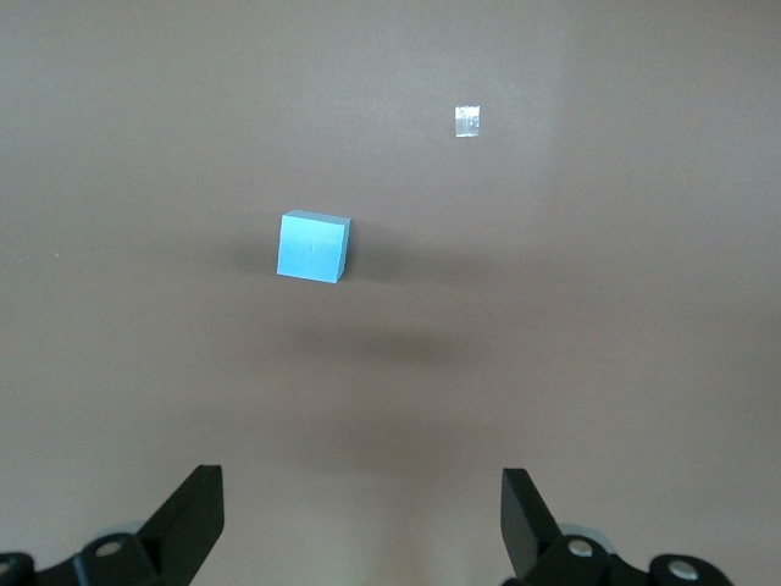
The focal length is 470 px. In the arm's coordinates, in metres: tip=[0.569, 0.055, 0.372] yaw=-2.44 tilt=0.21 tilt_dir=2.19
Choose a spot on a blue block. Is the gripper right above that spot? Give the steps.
Blue block: pixel (313, 245)
Where the gripper would land: (390, 253)
Error right in the image ≈ -0.075 m
Error up in the image ≈ 0.020 m
Image right, in the arm's axes = (cos(yaw), sin(yaw)) = (cos(-2.44), sin(-2.44)) = (-0.764, -0.645)
Image up, in the arm's axes = (-sin(yaw), cos(yaw)) = (0.645, -0.764)
Move = error right × image right + error up × image up = -0.075 × (-0.764, -0.645) + 0.020 × (0.645, -0.764) = (0.070, 0.033) m
New position = tip + move = (0.569, 0.055) + (0.070, 0.033) = (0.639, 0.088) m
Distance to move = √(0.070² + 0.033²) = 0.077 m
Lined up (within 0.02 m)? 0.077 ≥ 0.02, so no
